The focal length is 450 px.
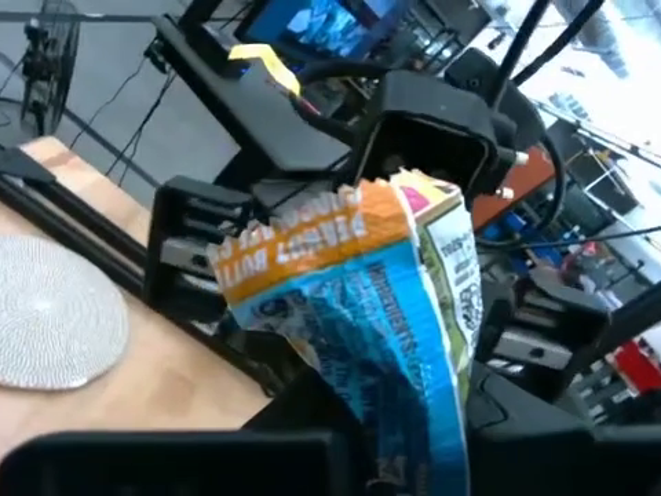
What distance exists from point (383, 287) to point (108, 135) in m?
2.575

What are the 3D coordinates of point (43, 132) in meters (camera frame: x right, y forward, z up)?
(-1.184, 1.835, 0.474)

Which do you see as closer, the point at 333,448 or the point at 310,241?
the point at 333,448

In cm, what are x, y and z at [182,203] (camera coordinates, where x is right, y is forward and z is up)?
(-5.7, 17.1, 1.7)

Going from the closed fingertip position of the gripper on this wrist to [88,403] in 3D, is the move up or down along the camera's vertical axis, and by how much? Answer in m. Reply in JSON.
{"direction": "down", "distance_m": 0.139}

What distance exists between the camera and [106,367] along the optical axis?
0.485 meters

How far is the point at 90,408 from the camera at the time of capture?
1.477 feet

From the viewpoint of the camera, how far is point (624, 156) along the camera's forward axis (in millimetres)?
3951

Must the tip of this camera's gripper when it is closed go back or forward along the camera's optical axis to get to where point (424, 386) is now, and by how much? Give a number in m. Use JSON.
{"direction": "back", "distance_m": 0.044}

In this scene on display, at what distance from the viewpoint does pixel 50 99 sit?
70.19 inches

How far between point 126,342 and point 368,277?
0.539 meters

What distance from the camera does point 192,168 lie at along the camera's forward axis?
8.576ft

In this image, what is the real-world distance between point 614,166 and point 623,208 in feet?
1.303

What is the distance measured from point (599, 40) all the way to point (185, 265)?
4.621 meters

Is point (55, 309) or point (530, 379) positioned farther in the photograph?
point (55, 309)

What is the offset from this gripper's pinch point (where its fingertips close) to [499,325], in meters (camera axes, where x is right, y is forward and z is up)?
(0.062, 0.083, -0.014)

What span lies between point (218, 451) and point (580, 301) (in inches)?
7.46

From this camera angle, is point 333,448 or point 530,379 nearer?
point 333,448

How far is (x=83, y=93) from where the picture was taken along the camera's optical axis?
2.391m

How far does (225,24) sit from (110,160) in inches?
56.97

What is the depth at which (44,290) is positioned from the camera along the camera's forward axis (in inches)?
19.38

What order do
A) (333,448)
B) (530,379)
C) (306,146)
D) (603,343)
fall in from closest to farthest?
(333,448), (530,379), (603,343), (306,146)

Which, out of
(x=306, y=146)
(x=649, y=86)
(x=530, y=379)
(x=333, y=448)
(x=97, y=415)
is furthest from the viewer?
(x=649, y=86)

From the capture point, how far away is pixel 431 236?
6.7cm

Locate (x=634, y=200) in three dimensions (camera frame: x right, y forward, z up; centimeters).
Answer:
(274.4, 397.4, 42.8)

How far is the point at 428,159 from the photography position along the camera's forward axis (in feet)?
0.583

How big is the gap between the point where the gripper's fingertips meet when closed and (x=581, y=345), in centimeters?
12.5
